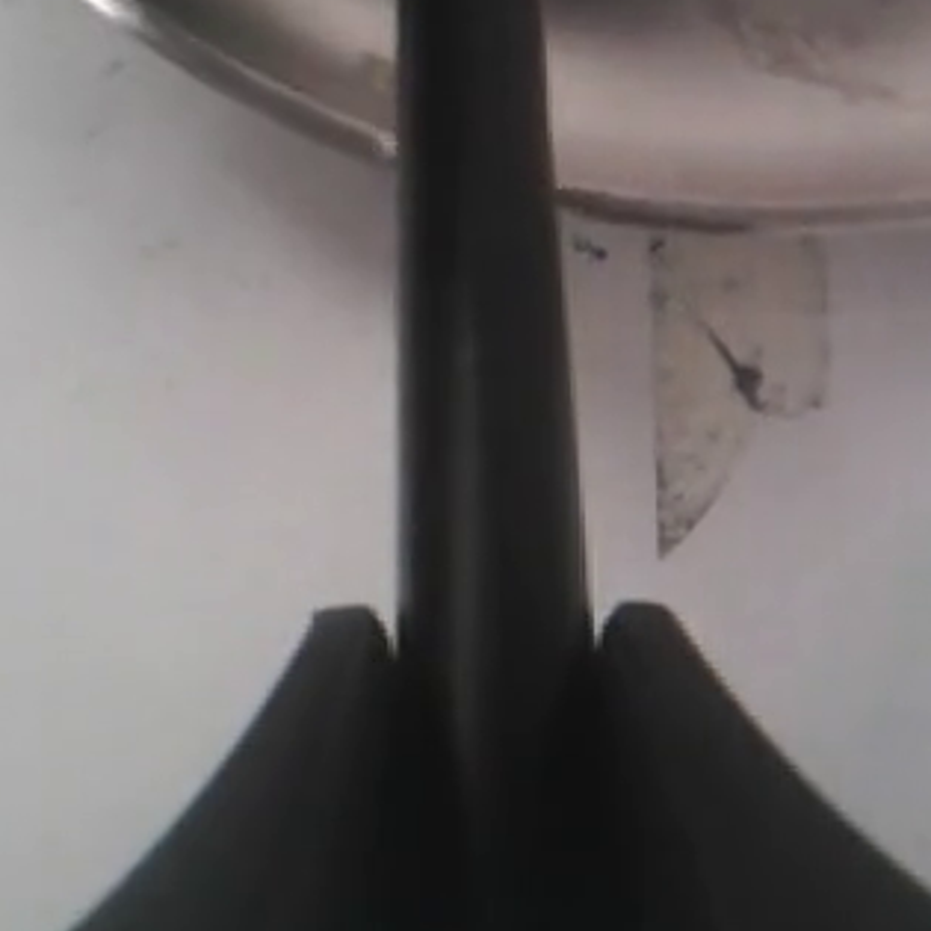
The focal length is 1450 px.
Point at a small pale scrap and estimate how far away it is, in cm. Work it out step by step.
Pixel: (740, 302)
Edge pixels: (657, 394), (825, 390)
Span in the image = √((825 − 657)² + (394 − 390)²) = 168 px
Physical span ≈ 1.9 cm
Depth = focal length × physical span / span in the image = 1450 × 1.9 / 168 = 16.4 cm
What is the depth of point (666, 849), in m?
0.087
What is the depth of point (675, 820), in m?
0.086
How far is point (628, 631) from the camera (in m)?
0.114
